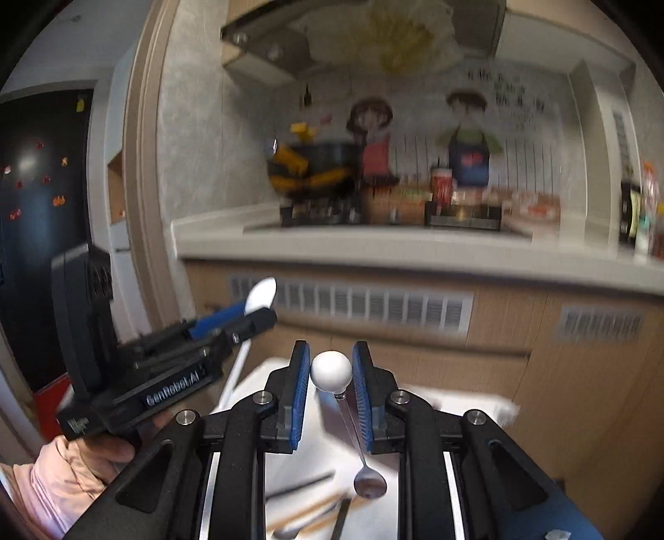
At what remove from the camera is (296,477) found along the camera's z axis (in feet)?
1.048

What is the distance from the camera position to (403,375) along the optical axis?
0.514 meters

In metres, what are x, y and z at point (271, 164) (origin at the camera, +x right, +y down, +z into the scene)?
(-0.172, -0.340, 0.672)

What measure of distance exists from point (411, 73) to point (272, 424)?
1.130 metres

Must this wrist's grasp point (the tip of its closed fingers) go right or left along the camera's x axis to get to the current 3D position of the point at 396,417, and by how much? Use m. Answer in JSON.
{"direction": "right", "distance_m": 0.021}

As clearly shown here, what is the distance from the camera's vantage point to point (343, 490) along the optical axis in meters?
0.294

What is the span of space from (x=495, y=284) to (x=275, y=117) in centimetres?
115.1

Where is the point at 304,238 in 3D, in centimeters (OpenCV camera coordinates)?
(-4.9, -8.4, 48.2)

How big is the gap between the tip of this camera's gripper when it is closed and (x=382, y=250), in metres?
0.324

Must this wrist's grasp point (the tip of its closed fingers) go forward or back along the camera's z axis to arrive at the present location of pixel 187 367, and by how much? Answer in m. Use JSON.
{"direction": "back", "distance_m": 0.023}

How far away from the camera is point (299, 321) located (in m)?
0.584

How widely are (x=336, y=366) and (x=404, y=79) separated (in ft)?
3.553

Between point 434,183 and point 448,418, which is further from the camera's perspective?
point 434,183

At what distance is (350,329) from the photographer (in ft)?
1.748

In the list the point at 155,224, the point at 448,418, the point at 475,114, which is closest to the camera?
the point at 448,418

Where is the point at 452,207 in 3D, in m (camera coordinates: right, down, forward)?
(0.332, -0.204, 0.618)

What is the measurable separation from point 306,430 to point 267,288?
13.79 inches

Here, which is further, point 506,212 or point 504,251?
point 506,212

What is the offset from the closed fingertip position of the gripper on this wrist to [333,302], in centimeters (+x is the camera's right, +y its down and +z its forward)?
(0.5, 0.6, 40.0)

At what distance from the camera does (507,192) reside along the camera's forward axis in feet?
2.425

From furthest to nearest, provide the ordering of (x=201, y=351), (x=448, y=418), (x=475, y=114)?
1. (x=475, y=114)
2. (x=201, y=351)
3. (x=448, y=418)

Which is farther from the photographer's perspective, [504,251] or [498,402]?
[498,402]

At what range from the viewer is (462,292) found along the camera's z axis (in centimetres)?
41.2

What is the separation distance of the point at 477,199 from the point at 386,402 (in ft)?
3.151

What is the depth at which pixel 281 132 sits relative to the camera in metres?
1.032

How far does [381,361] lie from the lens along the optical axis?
0.528m

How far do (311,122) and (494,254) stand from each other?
3.156 feet
